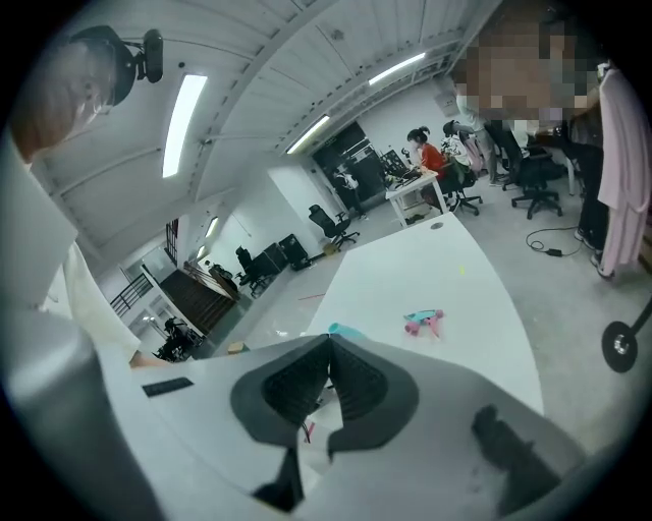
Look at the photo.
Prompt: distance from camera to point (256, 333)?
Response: Around 247.3 centimetres.

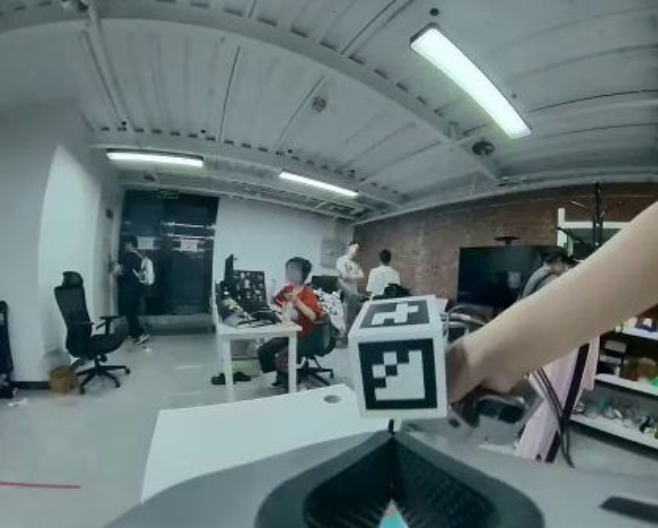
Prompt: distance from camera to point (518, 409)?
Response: Around 11.1 centimetres.

